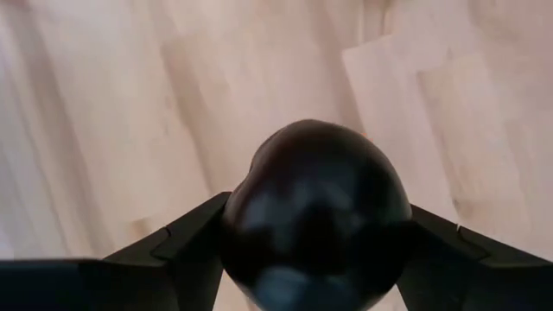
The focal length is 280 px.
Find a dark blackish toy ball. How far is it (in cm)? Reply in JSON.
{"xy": [317, 215], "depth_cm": 7.0}
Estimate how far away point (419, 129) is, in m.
0.209
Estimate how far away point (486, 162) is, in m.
0.203
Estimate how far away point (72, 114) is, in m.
0.262
